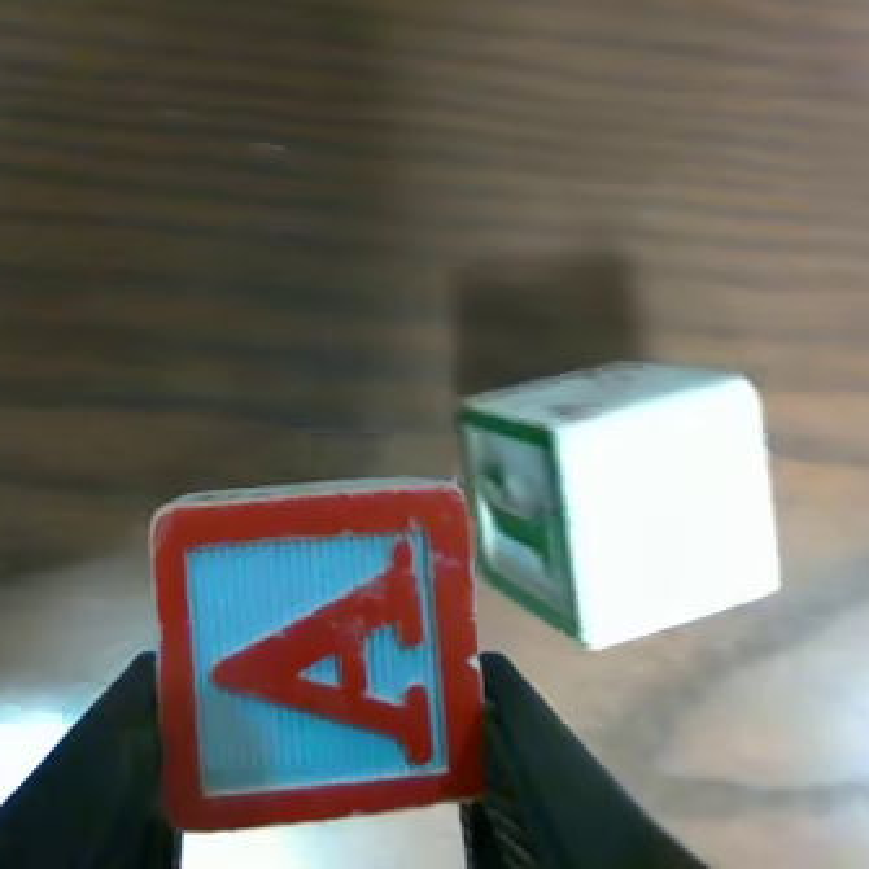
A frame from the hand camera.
I'd like the distance from the camera to the block seen at (320, 691). Measure in centimetres. A rough figure will do.
8
Do you know how wide the block seen at (320, 691) is (centimetres)? A rough figure will do.
3
